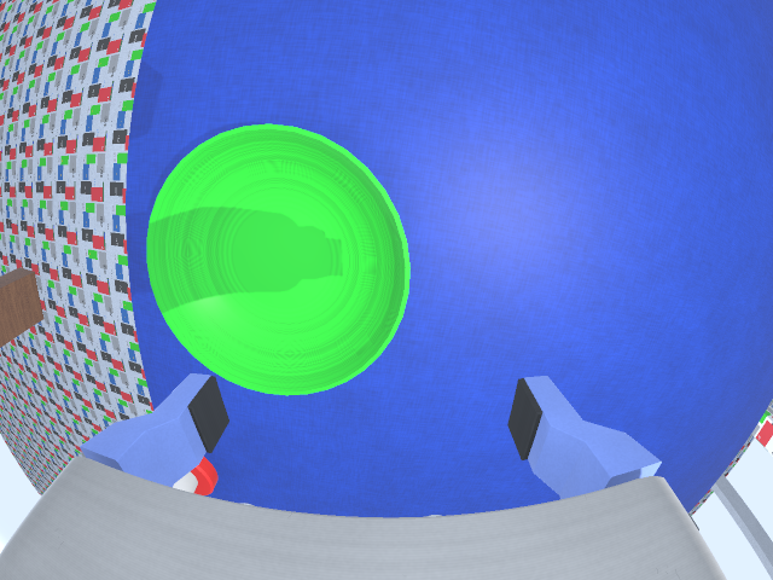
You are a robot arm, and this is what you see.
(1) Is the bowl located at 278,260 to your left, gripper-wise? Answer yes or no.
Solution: Yes
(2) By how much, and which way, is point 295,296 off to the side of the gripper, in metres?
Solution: Left 0.066 metres
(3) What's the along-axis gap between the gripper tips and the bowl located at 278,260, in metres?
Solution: 0.155 metres
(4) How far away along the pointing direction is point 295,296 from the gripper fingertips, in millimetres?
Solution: 155 millimetres
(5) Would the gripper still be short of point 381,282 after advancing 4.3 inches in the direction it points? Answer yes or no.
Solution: Yes
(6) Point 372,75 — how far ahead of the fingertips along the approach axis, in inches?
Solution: 6.2 inches
